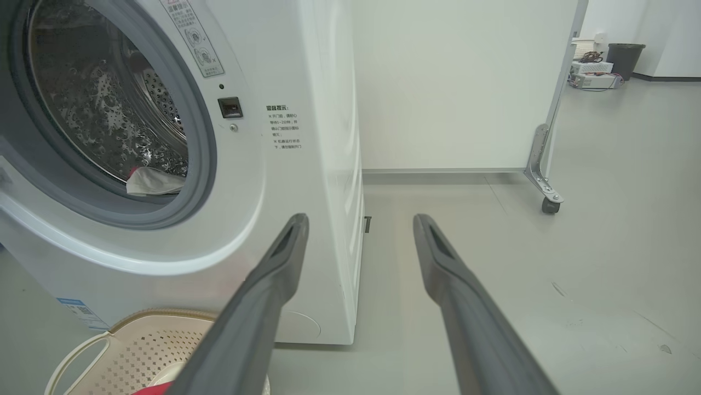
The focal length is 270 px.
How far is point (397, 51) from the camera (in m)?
0.721
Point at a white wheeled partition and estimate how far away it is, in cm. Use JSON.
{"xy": [543, 186], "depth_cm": 81.0}
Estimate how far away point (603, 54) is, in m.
2.038
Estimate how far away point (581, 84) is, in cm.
193.0
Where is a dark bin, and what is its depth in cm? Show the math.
Location: (624, 57)
Edges: (622, 77), (627, 44)
Size in pixels = √((627 − 622)² + (77 − 44)²) = 33 px
Real size ≈ 24.5 cm
Depth = focal length × real size / size in pixels = 270 × 24.5 / 33 = 200.5 cm
